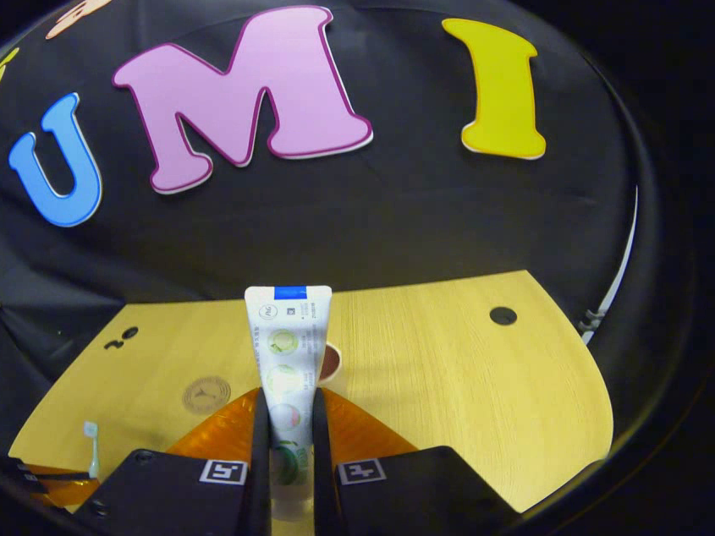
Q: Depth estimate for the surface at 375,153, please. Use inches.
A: Around 15.0 in
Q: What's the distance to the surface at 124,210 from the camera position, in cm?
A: Around 36.4 cm
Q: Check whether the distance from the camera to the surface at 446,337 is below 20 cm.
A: No
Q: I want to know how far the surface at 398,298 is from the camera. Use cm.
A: Around 54.3 cm
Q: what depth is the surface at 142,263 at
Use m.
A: Around 0.464 m
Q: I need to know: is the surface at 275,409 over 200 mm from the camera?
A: No
